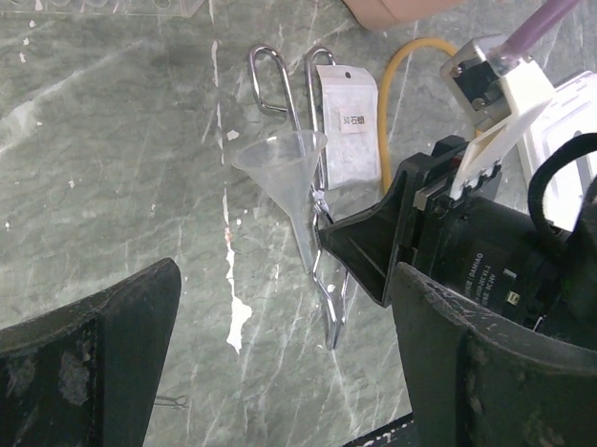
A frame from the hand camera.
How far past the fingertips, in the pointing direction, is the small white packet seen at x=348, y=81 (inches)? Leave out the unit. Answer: 8.4
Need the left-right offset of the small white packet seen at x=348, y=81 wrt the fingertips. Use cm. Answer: right: 4.2
